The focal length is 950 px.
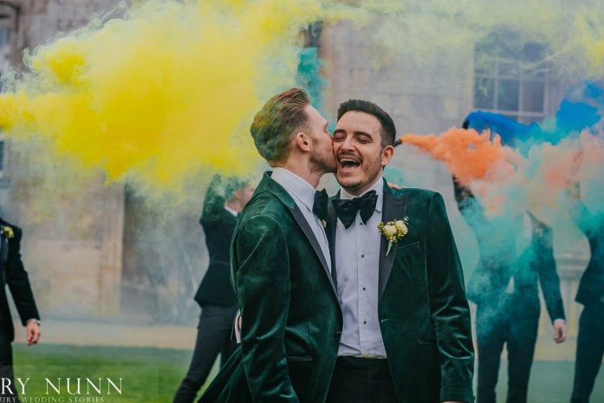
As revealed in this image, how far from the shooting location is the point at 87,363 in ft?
23.6

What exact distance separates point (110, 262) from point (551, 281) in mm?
4200

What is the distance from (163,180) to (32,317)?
59.3 inches

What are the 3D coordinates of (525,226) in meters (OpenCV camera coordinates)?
(1.55, 0.18, 6.49)

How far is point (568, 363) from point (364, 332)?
4.59 metres

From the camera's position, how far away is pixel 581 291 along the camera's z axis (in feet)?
21.3

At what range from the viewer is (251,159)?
6323mm

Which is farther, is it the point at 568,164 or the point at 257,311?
the point at 568,164

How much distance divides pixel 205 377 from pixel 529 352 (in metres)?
2.14

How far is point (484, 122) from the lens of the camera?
6.98 m

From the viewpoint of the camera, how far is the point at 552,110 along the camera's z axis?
25.3ft

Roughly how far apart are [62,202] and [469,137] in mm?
3964

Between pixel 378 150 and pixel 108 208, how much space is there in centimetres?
553

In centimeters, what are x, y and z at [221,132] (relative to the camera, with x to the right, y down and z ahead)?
(-53, -46, 631)

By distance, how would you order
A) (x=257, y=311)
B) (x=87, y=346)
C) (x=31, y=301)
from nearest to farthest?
(x=257, y=311)
(x=31, y=301)
(x=87, y=346)

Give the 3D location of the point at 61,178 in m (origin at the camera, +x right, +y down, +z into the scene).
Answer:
(-2.09, -0.21, 8.37)

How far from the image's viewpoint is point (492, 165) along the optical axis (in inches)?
258

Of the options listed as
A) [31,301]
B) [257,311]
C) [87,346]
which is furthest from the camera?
[87,346]

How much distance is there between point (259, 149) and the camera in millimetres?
3887

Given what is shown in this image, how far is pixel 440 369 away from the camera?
3.63 metres

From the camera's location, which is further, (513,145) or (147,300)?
(147,300)

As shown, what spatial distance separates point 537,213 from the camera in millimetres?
6560

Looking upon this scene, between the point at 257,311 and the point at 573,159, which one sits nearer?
the point at 257,311
